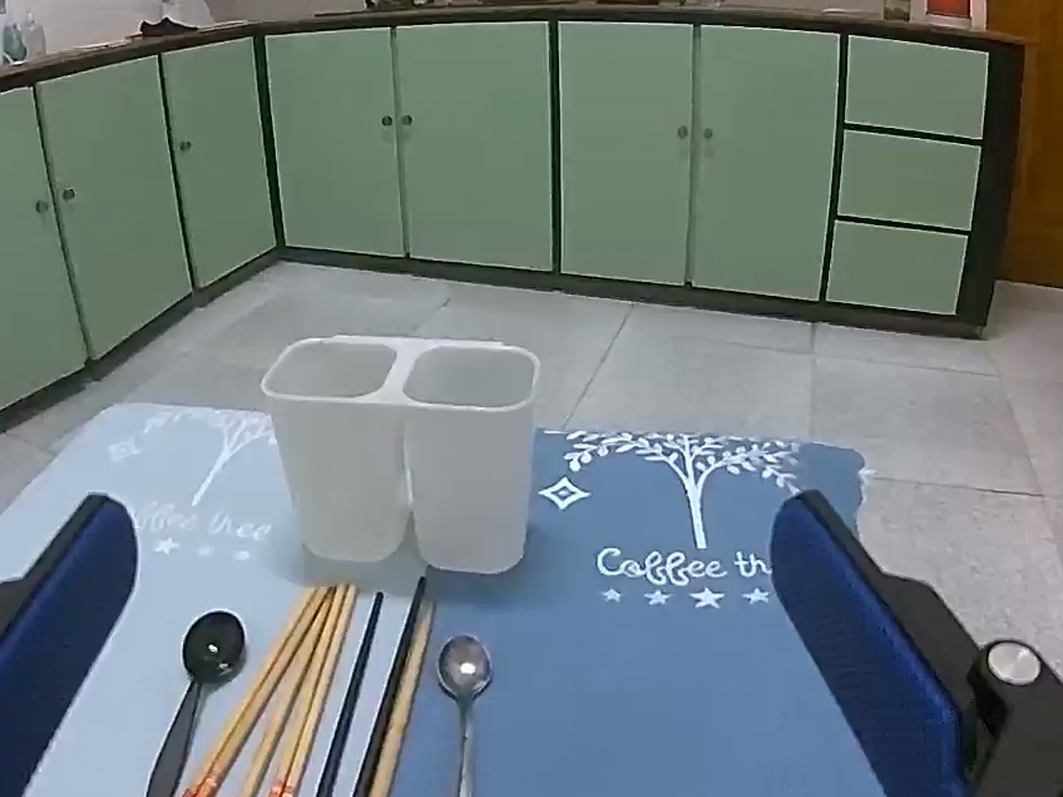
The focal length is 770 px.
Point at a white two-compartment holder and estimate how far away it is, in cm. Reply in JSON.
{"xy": [392, 427], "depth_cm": 41.5}
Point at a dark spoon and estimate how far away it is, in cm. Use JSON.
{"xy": [212, 648], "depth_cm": 37.3}
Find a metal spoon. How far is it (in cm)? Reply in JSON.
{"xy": [463, 659], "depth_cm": 37.1}
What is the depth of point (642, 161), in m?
1.922
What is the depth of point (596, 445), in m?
0.562
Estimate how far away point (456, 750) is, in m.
0.325
